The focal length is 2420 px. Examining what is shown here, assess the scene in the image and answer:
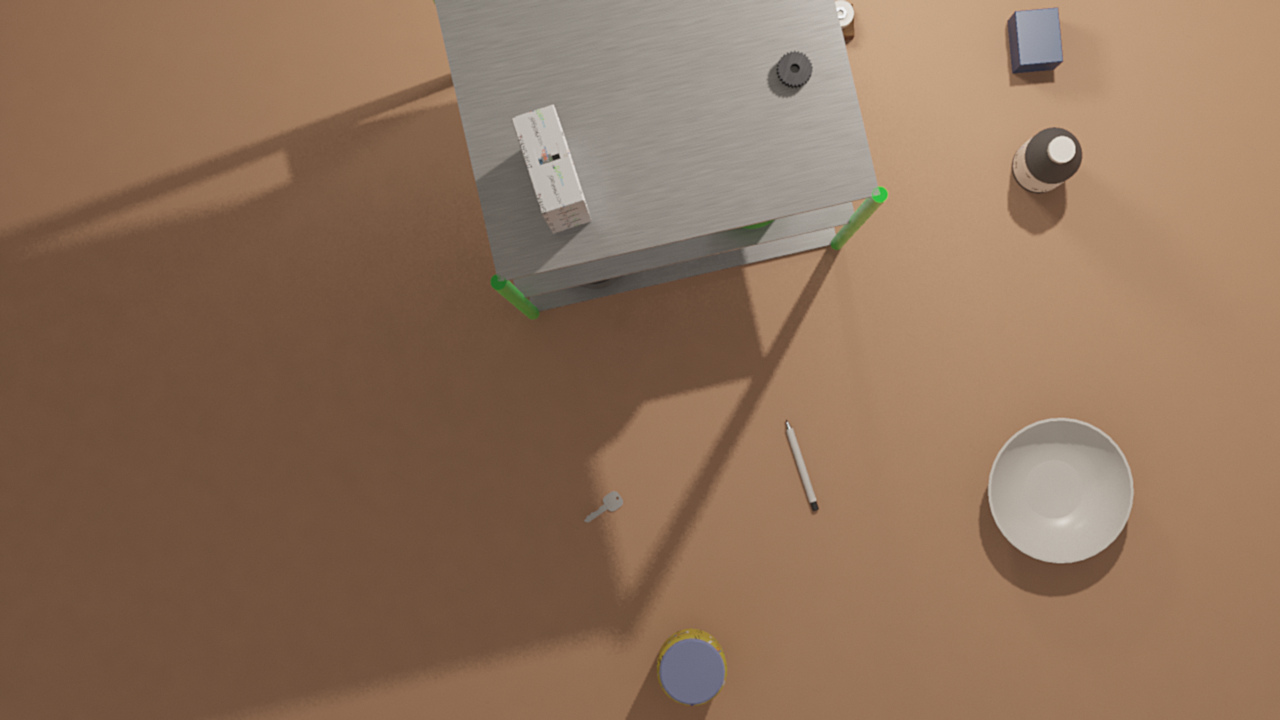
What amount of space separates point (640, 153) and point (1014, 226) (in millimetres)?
764

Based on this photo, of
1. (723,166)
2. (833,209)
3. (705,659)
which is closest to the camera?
(723,166)

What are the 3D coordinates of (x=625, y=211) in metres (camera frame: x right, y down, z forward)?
(-0.014, -0.147, 2.388)

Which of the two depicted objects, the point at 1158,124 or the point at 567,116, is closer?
the point at 567,116

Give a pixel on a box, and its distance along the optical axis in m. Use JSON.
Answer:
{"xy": [551, 169], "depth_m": 2.176}

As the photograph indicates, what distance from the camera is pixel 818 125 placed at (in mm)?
2389

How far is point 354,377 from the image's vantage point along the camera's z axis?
300.0cm

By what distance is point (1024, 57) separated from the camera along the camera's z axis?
2932 mm

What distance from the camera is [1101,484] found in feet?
9.747

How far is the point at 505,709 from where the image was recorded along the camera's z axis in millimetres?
2985

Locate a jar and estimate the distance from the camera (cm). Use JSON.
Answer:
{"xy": [691, 667], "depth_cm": 286.0}

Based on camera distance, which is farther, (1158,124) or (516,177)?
(1158,124)

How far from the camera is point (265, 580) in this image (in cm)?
299.4

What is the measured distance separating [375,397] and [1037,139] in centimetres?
86.6

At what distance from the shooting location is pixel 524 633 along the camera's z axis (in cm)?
298.8

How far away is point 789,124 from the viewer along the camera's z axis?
7.838ft

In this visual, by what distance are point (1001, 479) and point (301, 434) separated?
865mm

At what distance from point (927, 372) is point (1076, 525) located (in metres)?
0.262

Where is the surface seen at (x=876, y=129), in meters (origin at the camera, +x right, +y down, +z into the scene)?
(0.294, -0.286, 3.002)
